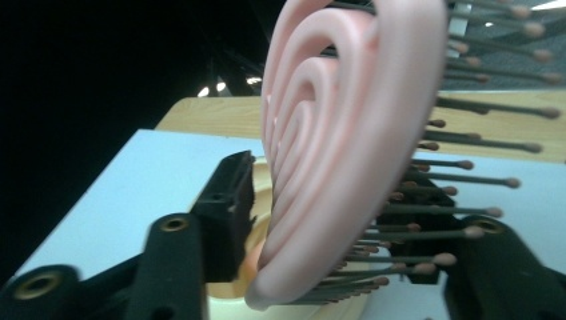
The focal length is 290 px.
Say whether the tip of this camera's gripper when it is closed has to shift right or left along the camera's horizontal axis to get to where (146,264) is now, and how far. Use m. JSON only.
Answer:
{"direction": "left", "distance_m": 0.035}

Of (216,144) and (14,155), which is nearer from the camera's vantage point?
(216,144)

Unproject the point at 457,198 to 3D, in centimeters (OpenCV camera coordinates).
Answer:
(13.0, 2.9, 21.5)

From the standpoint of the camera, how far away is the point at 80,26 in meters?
0.928

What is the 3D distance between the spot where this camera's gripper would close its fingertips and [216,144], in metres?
0.276

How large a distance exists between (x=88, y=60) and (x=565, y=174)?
3.868 ft

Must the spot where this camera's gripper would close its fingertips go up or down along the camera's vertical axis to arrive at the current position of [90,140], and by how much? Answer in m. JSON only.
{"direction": "up", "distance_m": 0.071}

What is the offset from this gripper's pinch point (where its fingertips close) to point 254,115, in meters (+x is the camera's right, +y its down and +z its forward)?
(-0.048, -0.068, 0.292)

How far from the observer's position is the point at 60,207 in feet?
3.045

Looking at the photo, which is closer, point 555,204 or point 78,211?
point 555,204

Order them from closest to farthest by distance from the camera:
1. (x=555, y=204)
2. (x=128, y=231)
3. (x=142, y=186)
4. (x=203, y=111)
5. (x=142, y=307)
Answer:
(x=142, y=307) → (x=555, y=204) → (x=128, y=231) → (x=142, y=186) → (x=203, y=111)

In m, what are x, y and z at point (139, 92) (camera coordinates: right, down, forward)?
(-0.552, -0.258, 1.116)

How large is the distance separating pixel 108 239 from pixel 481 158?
0.388m

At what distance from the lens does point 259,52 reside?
4.747 feet

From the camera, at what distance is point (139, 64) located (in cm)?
110.0

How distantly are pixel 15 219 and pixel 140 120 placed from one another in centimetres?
49.6

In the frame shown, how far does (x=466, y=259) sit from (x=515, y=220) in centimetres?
17.5

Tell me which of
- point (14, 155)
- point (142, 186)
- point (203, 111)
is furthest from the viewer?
point (14, 155)

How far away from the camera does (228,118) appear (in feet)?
1.405

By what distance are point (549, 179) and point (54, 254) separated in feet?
1.663

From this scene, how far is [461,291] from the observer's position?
0.063 meters

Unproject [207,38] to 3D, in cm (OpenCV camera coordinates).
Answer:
(-32.7, -53.1, 126.3)

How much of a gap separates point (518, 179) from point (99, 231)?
42.6cm

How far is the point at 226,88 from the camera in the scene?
147.9 cm

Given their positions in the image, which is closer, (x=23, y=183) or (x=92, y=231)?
(x=92, y=231)

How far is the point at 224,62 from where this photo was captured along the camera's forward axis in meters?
1.362

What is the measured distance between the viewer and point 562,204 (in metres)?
0.187
